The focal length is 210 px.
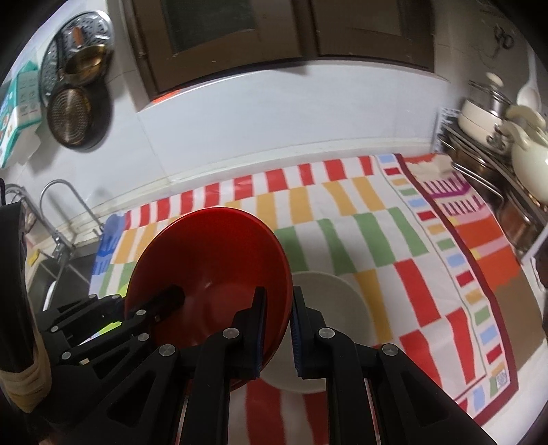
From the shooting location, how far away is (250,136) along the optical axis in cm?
38.3

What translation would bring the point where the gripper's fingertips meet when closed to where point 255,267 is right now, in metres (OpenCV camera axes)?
(-0.015, -0.015, 0.008)

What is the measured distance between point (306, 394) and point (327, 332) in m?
0.163

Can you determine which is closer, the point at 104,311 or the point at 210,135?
the point at 104,311

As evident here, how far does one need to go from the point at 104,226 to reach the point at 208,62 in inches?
17.16

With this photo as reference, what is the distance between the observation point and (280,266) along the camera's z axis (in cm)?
11.0

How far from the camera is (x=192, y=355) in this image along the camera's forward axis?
67 millimetres

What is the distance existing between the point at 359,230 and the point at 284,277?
9.44 inches

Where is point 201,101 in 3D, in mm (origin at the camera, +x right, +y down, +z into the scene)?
(-139, -246, 314)

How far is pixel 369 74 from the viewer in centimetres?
29.1

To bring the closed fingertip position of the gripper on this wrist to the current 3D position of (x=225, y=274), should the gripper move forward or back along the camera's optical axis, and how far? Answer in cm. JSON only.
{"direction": "forward", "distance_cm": 1.9}

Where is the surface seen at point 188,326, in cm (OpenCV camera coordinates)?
(-6.4, 6.6, 13.3)

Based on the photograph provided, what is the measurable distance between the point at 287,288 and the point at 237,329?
0.031 meters

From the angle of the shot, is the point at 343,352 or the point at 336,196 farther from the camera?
the point at 336,196

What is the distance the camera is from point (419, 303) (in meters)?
0.215

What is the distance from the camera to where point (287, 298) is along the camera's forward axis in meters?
0.093

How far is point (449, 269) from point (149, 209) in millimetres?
593

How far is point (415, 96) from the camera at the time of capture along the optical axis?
31.6 centimetres

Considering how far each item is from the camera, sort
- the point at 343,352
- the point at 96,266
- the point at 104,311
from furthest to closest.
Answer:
the point at 96,266
the point at 104,311
the point at 343,352

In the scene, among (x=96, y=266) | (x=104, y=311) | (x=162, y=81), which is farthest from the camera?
(x=96, y=266)

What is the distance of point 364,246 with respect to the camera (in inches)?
11.30

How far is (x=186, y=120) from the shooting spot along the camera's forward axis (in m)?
0.336

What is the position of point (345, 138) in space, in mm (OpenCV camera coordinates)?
(145, -208, 402)

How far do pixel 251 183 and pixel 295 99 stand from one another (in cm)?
19.0

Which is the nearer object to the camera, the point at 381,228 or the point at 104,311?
the point at 104,311

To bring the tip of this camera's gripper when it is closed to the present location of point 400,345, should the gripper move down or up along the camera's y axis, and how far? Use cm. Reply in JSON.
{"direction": "down", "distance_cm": 9.0}

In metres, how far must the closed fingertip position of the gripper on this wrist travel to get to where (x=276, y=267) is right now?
0.021
